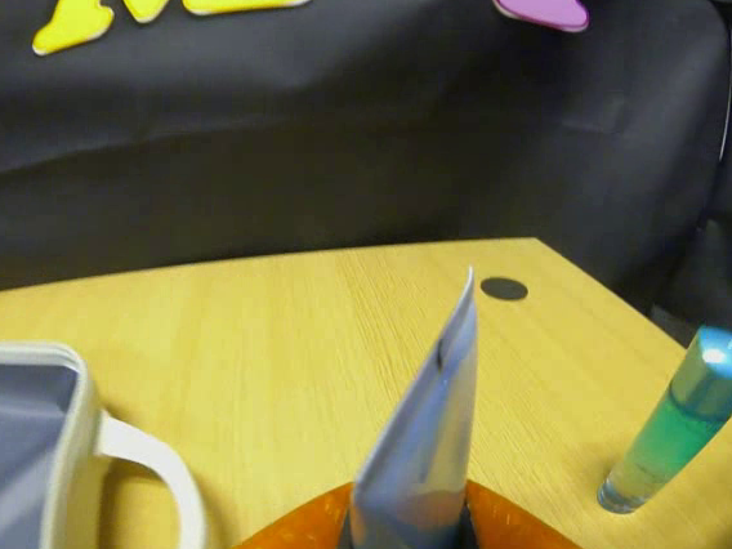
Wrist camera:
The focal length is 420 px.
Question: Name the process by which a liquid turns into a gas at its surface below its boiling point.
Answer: Evaporation

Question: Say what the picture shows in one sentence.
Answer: The picture shows a gripper over a light wooden table, with a pale handled container on one side and a small bottle of green-blue liquid on the other.

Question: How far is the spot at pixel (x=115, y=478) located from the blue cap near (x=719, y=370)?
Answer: 332 mm or so.

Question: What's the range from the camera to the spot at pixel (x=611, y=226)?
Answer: Looks like 534 mm.

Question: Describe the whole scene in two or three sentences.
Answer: A light wooden table stands in front of a dark backdrop with yellow and purple shapes along its top edge. A pale container with a handle is partly visible on the left, and a small bottle of green-blue liquid stands on the right. A pointed grey gripper with orange parts reaches in from the bottom.

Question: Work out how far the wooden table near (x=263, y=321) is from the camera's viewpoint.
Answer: It's 360 mm away.

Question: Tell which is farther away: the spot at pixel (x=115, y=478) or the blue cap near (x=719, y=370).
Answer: I think the spot at pixel (x=115, y=478).

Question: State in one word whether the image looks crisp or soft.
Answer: Soft

